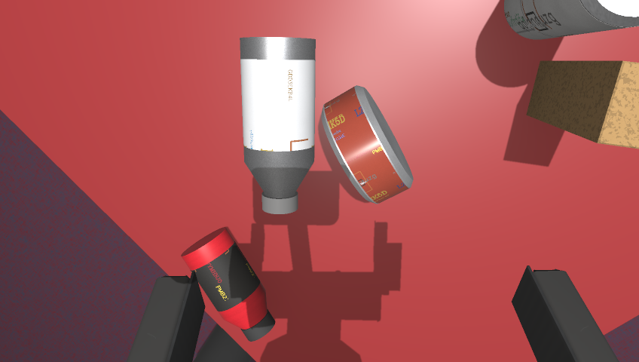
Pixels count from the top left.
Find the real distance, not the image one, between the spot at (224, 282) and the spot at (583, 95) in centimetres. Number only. 29.8
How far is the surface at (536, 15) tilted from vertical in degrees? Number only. 0
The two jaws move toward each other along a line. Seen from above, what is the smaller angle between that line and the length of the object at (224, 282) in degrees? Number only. 61
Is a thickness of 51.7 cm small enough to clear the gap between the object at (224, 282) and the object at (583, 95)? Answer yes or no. no
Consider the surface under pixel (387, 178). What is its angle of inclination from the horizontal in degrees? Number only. 30
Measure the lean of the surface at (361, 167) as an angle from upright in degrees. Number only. 83
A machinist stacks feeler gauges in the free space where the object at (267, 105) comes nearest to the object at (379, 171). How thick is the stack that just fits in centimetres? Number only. 0.9
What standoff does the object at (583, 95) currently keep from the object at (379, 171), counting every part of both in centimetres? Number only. 9.7
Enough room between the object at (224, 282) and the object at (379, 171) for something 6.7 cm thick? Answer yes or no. yes
